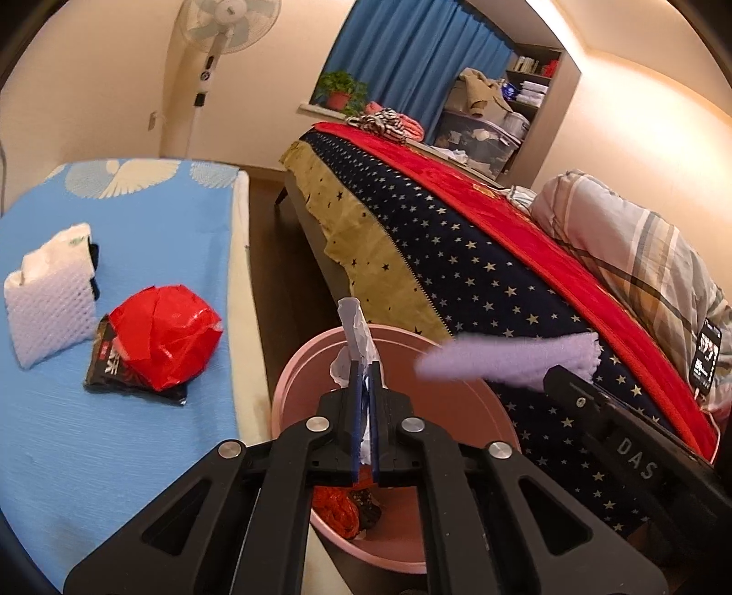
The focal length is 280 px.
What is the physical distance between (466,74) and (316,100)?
1.378 meters

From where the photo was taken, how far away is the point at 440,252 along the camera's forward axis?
0.367m

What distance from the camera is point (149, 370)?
13.1 centimetres

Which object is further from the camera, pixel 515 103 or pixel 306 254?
pixel 515 103

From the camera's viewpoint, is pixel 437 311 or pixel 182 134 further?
pixel 182 134

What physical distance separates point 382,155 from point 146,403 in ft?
1.939

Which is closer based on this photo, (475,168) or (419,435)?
(419,435)

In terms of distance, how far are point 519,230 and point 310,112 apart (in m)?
1.455

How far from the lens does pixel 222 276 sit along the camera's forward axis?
0.802 feet

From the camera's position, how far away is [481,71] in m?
1.884

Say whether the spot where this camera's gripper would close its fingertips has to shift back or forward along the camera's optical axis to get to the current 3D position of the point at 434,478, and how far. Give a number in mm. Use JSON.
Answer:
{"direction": "back", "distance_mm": 74}

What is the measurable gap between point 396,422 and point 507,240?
306 millimetres

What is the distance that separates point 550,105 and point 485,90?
67.8cm

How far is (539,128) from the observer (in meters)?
1.850

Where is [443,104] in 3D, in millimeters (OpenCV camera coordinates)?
(701, -1760, 2037)

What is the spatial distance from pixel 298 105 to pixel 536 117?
2052mm

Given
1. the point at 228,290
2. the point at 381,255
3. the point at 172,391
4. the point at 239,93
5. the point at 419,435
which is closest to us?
the point at 419,435

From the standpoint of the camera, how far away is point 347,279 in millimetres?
577

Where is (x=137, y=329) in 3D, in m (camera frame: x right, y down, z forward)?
(-0.147, 0.020, 0.137)

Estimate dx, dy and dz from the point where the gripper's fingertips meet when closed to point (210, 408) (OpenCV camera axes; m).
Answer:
(-0.096, 0.033, 0.015)

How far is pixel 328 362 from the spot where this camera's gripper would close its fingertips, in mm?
157

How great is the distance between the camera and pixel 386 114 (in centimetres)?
88.0

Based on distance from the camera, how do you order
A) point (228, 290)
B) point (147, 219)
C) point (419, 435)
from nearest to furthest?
1. point (419, 435)
2. point (228, 290)
3. point (147, 219)

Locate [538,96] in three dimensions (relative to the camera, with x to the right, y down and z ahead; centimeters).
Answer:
(157.1, -184.3, 169.7)

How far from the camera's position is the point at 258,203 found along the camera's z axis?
125.6 centimetres

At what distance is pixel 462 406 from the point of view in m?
0.308

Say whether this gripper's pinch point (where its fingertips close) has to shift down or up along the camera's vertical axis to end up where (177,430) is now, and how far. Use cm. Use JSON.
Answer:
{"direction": "down", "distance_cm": 4.5}
